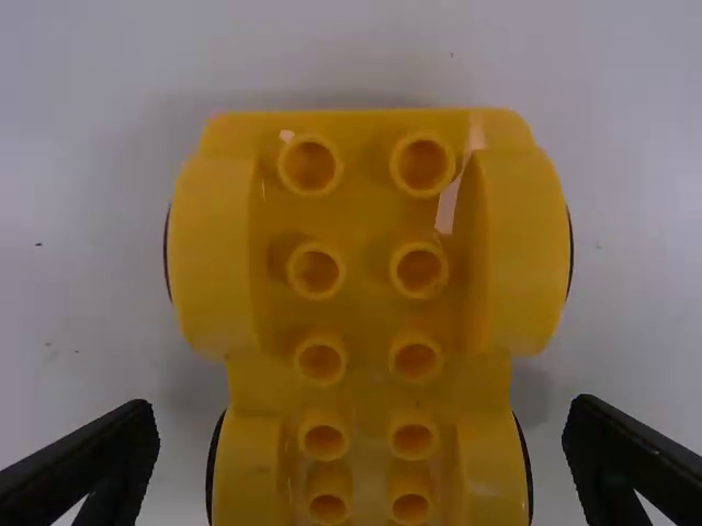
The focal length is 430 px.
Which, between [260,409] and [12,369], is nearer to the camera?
[260,409]

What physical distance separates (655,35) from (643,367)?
0.232ft

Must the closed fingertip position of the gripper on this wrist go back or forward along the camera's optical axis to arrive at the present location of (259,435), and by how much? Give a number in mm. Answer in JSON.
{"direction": "back", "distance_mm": 22}

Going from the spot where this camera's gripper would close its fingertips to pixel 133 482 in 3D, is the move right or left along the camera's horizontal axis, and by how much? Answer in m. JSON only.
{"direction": "left", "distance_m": 0.046}

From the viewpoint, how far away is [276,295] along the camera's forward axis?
6.8cm

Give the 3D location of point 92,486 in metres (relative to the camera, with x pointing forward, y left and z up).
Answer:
(0.073, 0.046, -0.038)

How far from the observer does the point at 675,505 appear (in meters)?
0.064

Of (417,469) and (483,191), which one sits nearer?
(483,191)

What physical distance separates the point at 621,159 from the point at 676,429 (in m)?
0.071

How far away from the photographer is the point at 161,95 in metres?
0.080

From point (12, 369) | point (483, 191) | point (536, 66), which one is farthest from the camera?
point (12, 369)

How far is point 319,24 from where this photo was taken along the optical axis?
7.6cm

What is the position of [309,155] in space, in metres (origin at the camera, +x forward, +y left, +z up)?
(0.060, 0.007, 0.016)

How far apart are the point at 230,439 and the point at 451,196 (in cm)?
5.4

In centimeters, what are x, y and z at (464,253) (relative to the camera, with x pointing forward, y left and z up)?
(6.5, -1.6, 0.2)

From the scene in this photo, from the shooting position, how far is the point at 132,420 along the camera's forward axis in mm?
85

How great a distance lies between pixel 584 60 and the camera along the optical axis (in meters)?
0.078

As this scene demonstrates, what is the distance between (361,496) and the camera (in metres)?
0.082

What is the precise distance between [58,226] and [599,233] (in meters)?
0.112

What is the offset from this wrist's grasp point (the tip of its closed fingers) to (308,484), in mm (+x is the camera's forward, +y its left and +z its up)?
(-16, 10, -6)

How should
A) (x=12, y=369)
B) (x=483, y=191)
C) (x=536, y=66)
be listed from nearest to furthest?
1. (x=483, y=191)
2. (x=536, y=66)
3. (x=12, y=369)

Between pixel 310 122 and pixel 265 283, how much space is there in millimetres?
25

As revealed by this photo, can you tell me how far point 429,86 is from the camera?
0.260 feet

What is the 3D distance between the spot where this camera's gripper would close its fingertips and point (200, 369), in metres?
0.039

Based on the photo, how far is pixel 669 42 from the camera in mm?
77

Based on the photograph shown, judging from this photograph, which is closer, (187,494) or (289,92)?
(289,92)

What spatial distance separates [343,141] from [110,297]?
6.6 centimetres
